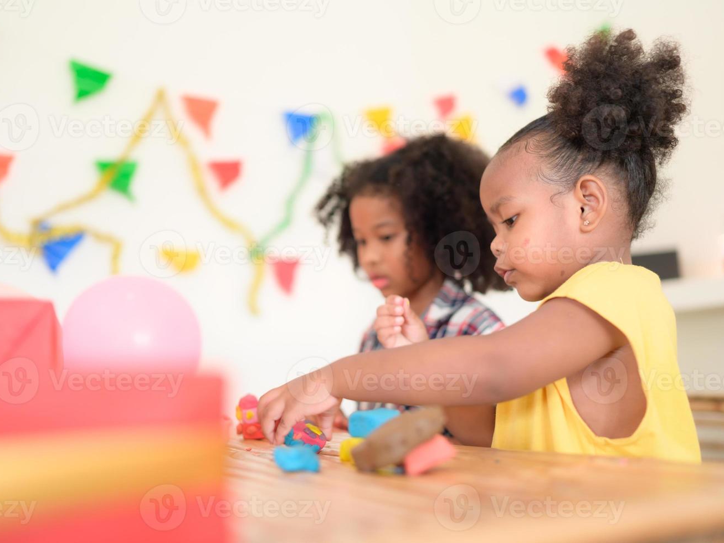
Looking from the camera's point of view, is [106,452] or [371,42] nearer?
[106,452]

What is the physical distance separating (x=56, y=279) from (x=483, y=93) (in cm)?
160

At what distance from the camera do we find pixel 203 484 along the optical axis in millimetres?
412

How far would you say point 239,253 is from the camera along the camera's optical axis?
2.15 metres

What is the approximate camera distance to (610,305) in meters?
0.70

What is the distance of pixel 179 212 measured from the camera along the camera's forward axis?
2.06 m

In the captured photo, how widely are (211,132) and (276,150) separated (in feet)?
0.70

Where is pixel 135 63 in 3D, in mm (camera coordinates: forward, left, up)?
(2010, 650, 595)

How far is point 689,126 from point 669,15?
1.46 feet

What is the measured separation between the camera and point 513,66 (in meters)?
2.64

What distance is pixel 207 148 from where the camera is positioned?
211 centimetres

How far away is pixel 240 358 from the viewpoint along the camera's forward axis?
2130mm

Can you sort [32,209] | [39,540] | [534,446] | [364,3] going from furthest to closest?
[364,3] > [32,209] > [534,446] > [39,540]

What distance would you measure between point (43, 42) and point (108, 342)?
1055 millimetres

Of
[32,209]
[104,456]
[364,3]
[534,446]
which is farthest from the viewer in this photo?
[364,3]

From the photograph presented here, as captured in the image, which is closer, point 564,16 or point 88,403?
point 88,403

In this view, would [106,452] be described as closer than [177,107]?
Yes

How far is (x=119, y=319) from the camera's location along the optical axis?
1229 mm

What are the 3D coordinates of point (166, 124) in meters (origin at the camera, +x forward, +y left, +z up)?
(2.05, 0.57, 0.43)

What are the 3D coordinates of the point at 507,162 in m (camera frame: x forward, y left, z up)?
(0.91, -0.19, 0.14)

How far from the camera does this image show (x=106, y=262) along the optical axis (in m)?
1.94

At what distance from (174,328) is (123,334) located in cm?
9

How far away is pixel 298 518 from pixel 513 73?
2512 millimetres
